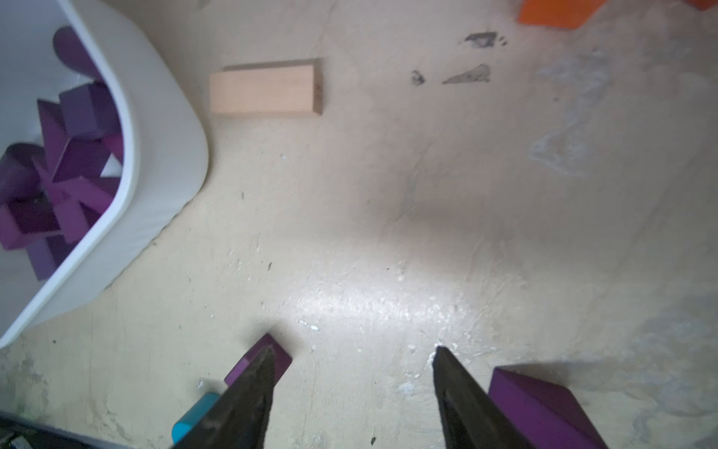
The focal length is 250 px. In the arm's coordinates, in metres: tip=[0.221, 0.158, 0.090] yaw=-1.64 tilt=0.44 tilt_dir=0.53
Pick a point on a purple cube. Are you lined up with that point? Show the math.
Purple cube: at (91, 117)
Going straight down, the gripper lands at: (387, 290)
Offset right in the image ≈ -0.212 m
Offset up in the image ≈ 0.112 m
Image right, in the arm's axes = (cos(yaw), sin(yaw)) = (cos(-1.64), sin(-1.64)) = (-0.069, -0.998)
Image up, in the arm's axes = (-sin(yaw), cos(yaw)) = (0.998, -0.069)
Move = offset right × image right + offset up × image up = -0.212 × (-0.069, -0.998) + 0.112 × (0.998, -0.069) = (0.126, 0.204) m
New position = tip + move = (0.221, 0.158) + (0.126, 0.204) = (0.347, 0.362) m
Distance to move = √(0.126² + 0.204²) = 0.240 m
Lined up (within 0.02 m)? 0.240 ≥ 0.02, so no
